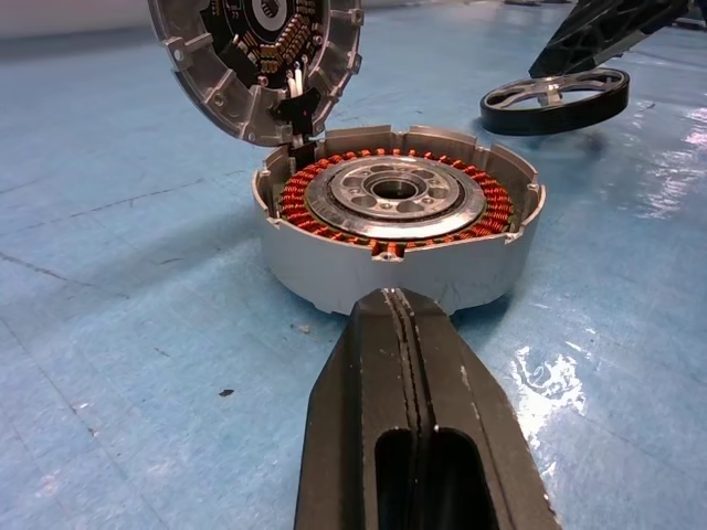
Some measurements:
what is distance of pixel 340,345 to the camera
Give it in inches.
3 inches
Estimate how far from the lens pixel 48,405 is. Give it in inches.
4 inches
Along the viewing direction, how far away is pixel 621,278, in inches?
6 inches
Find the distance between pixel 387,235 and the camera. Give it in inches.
5 inches
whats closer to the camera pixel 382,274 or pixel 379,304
pixel 379,304
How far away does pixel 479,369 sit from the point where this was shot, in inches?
3 inches
